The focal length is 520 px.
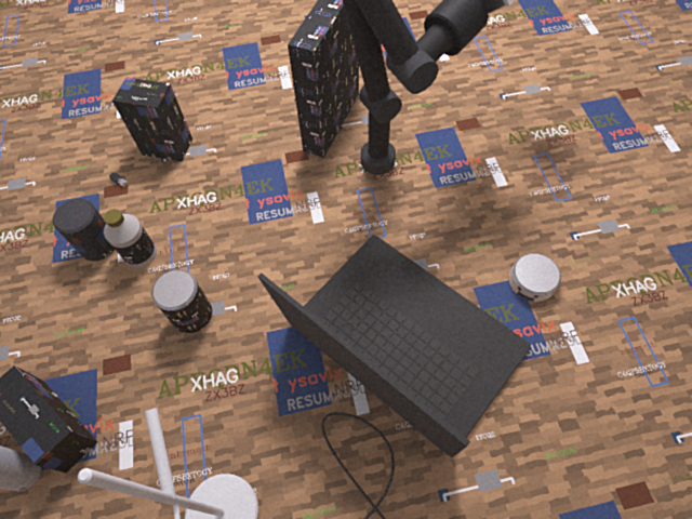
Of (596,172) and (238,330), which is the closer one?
(238,330)

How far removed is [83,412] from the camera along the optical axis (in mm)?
870

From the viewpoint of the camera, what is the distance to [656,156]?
1099mm

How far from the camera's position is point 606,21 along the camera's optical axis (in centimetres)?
130.9

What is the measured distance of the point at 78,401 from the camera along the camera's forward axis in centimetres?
87.9

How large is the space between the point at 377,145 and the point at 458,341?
40.9 cm

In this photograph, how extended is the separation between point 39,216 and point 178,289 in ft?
1.414

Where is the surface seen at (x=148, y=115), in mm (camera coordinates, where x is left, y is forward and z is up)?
(380, 1011, 278)

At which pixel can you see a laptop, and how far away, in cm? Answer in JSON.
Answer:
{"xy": [409, 341], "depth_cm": 90.2}

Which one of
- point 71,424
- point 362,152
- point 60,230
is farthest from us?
point 362,152

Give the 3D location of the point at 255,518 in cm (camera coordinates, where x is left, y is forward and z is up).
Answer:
(13.3, 77.6, -38.3)

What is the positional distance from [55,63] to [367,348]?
105.5 centimetres

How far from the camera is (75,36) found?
133.4cm

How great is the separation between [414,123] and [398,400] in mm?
667

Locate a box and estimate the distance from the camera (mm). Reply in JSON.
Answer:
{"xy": [154, 118], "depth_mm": 1016}

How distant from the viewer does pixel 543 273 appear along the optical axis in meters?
0.934

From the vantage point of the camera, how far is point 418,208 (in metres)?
1.051

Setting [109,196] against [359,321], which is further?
[109,196]

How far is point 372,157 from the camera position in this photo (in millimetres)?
1069
